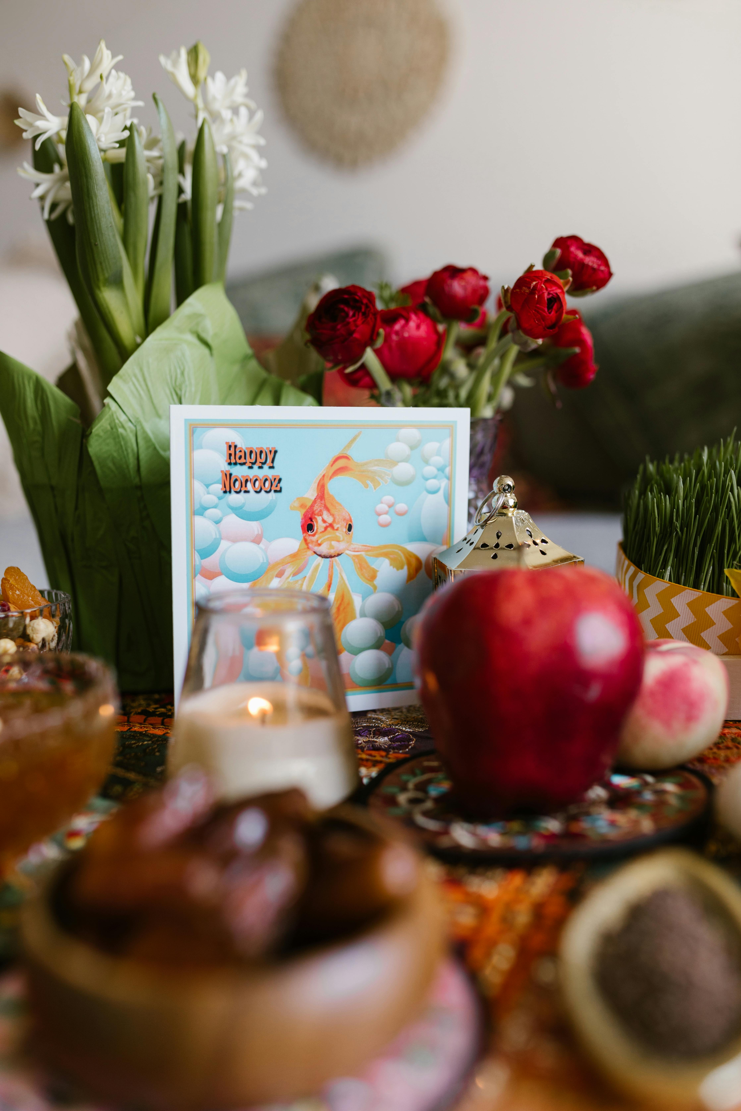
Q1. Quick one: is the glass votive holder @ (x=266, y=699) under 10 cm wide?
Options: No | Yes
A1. Yes

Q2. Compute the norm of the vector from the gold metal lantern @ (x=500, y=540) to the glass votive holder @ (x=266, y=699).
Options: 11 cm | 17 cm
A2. 17 cm

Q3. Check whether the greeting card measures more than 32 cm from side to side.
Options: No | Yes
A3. No

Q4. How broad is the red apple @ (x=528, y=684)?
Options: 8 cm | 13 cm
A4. 8 cm

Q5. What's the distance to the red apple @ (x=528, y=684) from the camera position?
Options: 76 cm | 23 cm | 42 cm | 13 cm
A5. 42 cm

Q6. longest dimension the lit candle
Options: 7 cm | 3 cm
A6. 7 cm

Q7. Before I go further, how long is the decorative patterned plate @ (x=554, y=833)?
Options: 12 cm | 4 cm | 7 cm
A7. 12 cm

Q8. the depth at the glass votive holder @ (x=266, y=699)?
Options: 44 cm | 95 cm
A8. 44 cm

